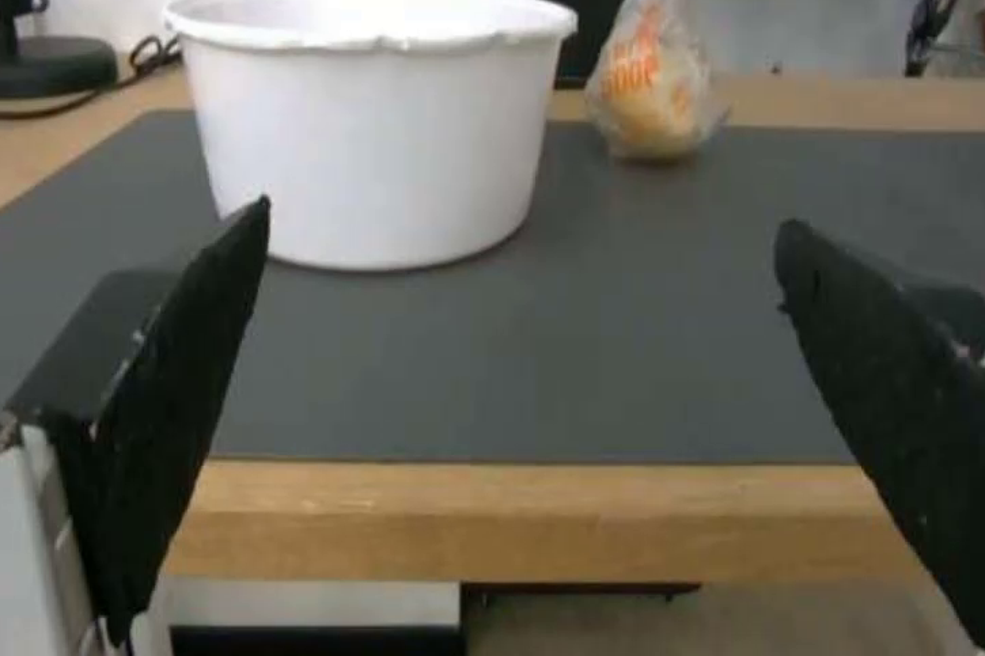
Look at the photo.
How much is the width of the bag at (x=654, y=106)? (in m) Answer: 0.084 m
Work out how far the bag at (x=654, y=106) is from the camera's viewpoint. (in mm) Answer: 468 mm
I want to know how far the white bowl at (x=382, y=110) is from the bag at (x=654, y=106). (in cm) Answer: 23.8 cm
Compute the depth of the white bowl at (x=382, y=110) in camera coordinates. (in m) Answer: 0.305 m
